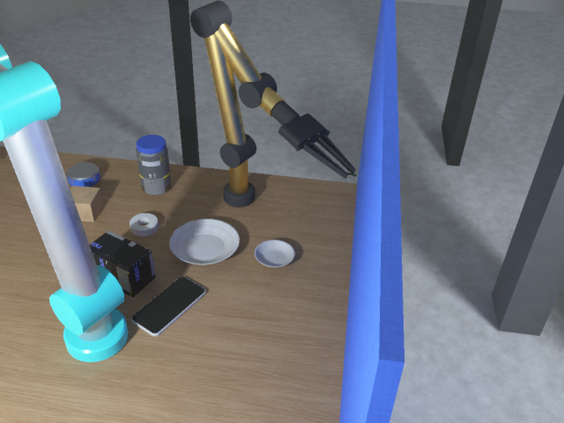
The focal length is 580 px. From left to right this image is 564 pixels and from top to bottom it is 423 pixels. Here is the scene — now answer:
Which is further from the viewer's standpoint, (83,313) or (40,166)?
(83,313)

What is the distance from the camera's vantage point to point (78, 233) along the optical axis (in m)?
1.015

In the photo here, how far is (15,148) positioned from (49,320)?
0.460m

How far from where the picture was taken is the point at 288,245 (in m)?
1.396

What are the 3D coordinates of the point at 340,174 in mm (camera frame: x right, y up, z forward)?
(130, 83, 1290)

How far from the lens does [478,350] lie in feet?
7.509

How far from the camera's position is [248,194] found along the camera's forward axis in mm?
1525

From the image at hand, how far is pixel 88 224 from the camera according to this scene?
1.465 meters

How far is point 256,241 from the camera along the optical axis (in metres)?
1.433

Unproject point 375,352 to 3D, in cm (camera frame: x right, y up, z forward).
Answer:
(7.9, -11.9, 49.2)

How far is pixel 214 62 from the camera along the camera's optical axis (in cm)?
133.2

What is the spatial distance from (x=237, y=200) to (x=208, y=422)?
0.626 meters

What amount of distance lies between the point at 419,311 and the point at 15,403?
1.743 metres

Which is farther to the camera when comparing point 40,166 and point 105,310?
point 105,310

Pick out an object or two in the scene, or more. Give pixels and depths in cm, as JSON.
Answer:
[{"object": "box", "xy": [87, 202], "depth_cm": 144.3}, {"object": "plate", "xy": [204, 241], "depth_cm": 141.9}, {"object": "jar", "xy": [153, 164], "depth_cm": 150.0}, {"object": "bowl", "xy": [274, 253], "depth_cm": 139.4}]

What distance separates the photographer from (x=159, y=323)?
3.960ft

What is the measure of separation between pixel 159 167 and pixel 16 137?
631 mm

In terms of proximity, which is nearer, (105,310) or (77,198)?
(105,310)
